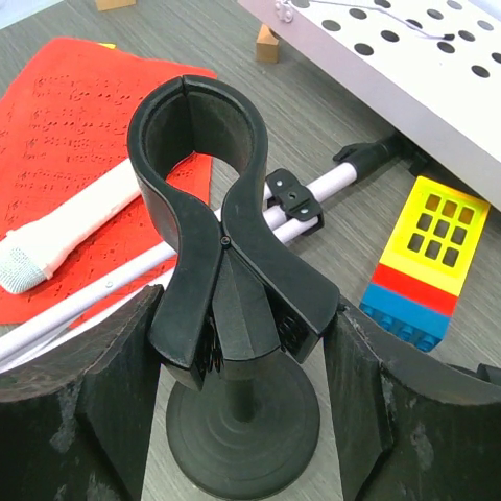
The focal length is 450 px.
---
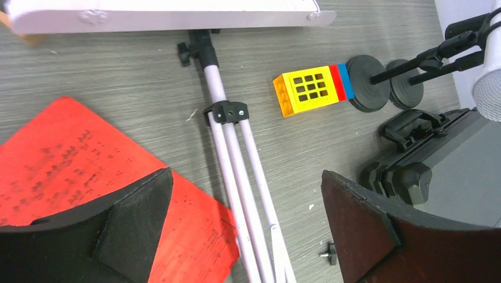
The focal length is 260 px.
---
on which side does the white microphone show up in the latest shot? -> right
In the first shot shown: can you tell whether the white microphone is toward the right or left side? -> left
